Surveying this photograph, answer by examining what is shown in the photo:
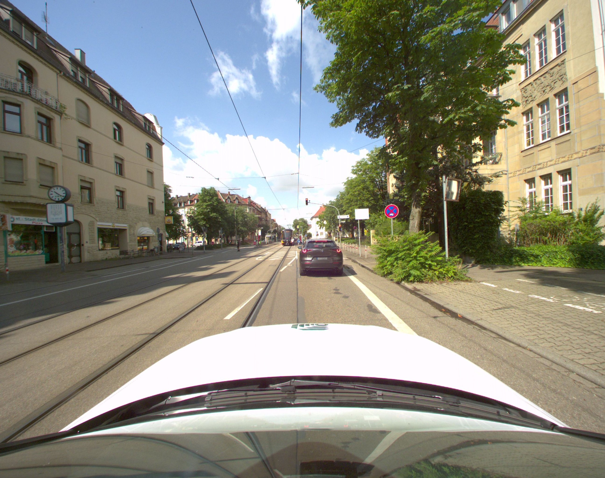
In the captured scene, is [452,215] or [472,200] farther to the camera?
[452,215]

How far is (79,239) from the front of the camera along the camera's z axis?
19297 millimetres

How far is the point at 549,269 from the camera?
7.79 metres

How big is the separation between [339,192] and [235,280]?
49.8 meters

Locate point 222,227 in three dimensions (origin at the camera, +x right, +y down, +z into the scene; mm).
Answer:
(-18593, -2264, 49909)

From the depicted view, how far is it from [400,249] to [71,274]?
58.8 ft

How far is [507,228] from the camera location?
14555mm

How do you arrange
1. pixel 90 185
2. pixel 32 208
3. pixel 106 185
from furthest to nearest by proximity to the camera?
pixel 106 185 > pixel 90 185 > pixel 32 208

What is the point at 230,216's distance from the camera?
2190 inches

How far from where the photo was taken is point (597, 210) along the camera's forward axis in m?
10.4

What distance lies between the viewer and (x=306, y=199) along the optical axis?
93.4 ft

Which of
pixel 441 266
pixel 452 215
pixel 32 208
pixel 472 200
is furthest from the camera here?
pixel 32 208

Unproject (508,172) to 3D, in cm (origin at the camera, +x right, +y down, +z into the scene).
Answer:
(1303, -417, 1459)

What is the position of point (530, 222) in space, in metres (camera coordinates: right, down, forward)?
(11.32, -0.76, 11.42)

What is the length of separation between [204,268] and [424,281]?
37.1ft

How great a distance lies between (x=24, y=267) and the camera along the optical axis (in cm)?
1487

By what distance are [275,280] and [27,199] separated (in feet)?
60.0

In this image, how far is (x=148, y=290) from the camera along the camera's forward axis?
7.53 m

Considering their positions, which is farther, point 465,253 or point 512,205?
point 512,205

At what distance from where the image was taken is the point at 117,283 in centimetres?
957

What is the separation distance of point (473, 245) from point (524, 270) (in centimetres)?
212

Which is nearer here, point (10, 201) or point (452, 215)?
point (452, 215)

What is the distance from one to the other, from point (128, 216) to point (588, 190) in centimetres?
3561
